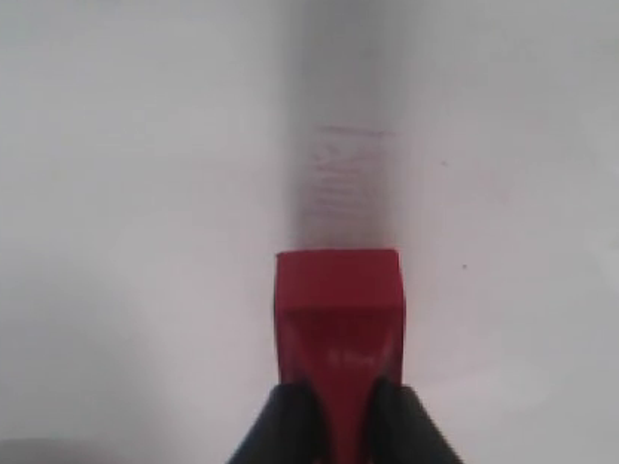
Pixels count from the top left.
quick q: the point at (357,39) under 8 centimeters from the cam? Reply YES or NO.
NO

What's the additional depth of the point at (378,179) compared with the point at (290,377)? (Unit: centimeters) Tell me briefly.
Just about 2.5 centimeters.

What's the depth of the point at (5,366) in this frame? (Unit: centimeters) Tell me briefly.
Close to 16.0 centimeters.

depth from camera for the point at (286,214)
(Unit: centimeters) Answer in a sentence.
That's 14.3 centimeters.

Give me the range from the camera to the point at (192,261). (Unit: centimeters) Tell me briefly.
Estimated at 14.8 centimeters.

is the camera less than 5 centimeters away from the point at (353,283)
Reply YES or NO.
NO

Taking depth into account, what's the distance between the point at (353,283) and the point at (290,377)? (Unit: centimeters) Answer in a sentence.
That's roughly 1.8 centimeters.

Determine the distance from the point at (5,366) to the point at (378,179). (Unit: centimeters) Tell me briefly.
Around 9.0 centimeters.

